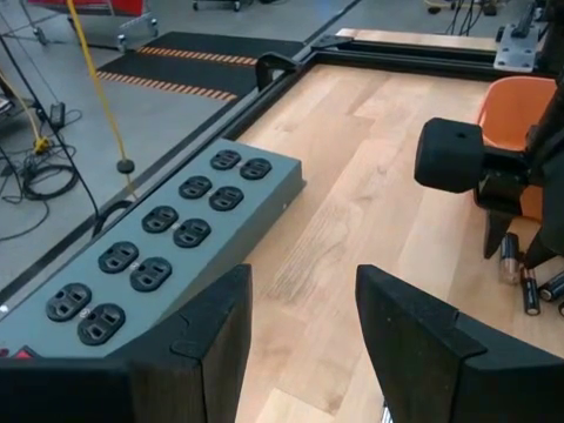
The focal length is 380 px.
### Checking: how far is the power strip at (161, 240) from my camera right now (inches)? Format: JSON
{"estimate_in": 13}

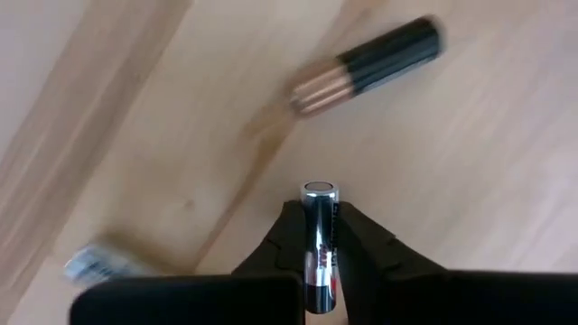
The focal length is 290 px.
### Checking: how far is the silvery battery at (316, 227) from my camera right now (inches)? Format: JSON
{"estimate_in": 4}

